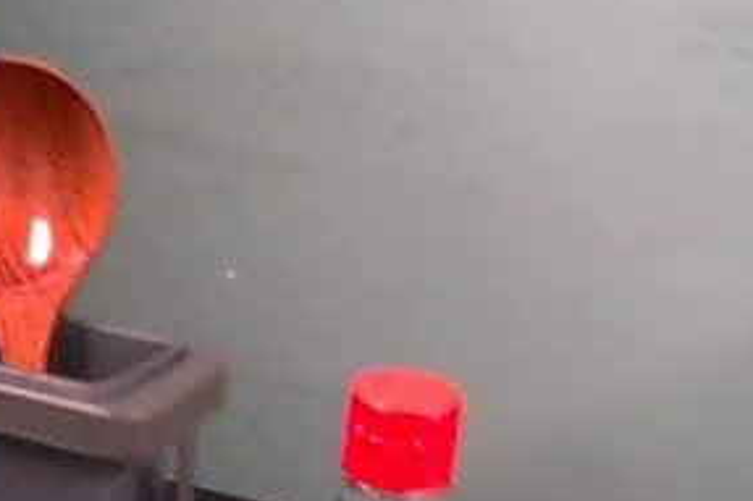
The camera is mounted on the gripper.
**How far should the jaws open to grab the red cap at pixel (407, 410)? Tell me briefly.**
Looks like 2.7 cm.

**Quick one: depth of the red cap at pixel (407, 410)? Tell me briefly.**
Somewhere near 24.9 cm.

